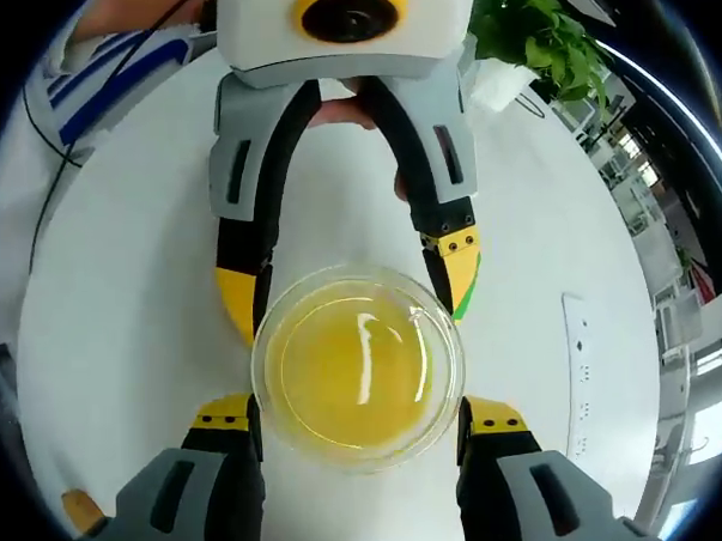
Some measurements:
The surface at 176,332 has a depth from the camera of 12.1 centimetres.
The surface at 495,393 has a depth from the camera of 15.0 centimetres.
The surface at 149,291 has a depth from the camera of 12.5 centimetres.
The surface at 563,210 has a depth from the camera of 29.0 centimetres.
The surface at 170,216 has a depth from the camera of 15.0 centimetres.
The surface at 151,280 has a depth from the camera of 12.8 centimetres.
